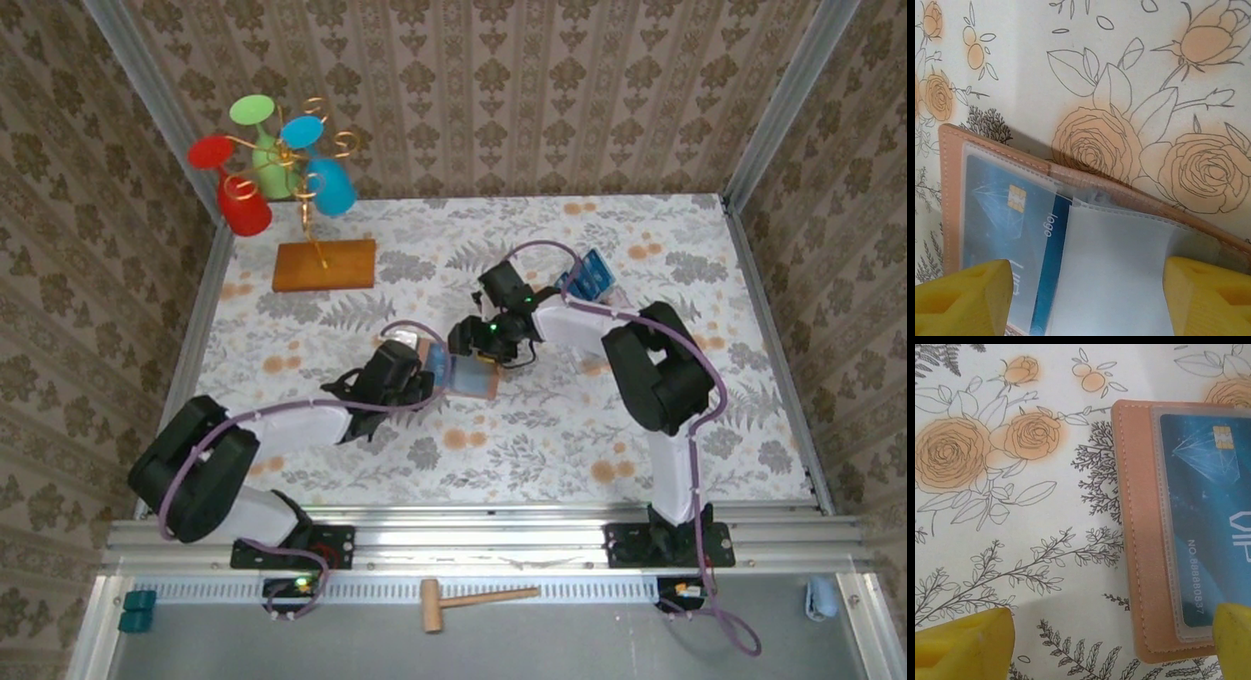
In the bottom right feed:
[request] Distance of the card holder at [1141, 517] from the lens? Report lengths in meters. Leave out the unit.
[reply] 0.119
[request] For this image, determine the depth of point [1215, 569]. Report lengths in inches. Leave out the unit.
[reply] 4.5
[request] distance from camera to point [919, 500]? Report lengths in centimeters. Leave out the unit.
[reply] 14.8
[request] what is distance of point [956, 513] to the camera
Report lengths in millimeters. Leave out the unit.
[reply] 144
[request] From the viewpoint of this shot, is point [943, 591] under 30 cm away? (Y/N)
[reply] Y.
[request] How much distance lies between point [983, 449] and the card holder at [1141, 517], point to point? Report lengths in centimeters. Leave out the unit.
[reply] 8.5
